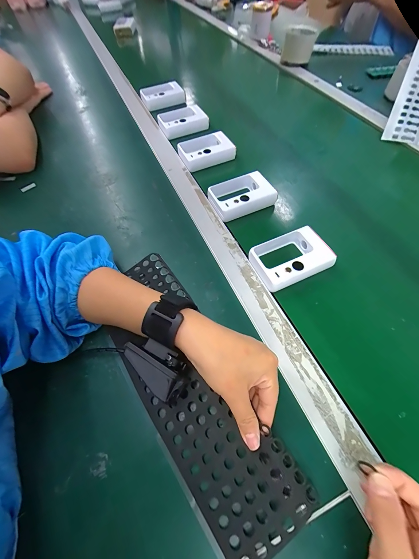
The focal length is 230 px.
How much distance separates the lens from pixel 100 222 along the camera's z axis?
365 millimetres

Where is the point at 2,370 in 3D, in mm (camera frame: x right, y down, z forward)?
(-175, 77, 197)

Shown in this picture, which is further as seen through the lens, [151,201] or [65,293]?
[151,201]

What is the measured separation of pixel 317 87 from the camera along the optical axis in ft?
1.844

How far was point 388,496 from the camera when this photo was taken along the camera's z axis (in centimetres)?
16.1

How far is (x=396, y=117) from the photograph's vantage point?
0.443 metres

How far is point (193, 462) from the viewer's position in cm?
21.4

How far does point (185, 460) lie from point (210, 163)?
0.437m

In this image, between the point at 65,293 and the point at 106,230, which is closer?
the point at 65,293

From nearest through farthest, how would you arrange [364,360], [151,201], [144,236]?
[144,236], [151,201], [364,360]

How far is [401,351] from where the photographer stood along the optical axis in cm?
63.5

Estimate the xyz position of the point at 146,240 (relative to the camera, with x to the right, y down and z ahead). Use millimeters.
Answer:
(-94, -58, 348)

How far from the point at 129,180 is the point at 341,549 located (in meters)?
0.516

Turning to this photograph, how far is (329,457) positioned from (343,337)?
60.1cm

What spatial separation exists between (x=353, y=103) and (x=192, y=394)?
643mm

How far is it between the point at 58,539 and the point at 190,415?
13.8cm

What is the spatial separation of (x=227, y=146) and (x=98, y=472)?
48.8 centimetres

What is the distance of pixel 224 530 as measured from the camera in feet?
0.625

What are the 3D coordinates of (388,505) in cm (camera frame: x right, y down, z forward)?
(12.2, 15.4, 15.9)

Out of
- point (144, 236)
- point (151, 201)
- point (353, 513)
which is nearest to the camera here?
point (353, 513)

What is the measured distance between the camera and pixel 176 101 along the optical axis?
0.547 meters

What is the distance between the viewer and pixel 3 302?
7.35 inches

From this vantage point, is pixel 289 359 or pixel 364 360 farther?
pixel 364 360
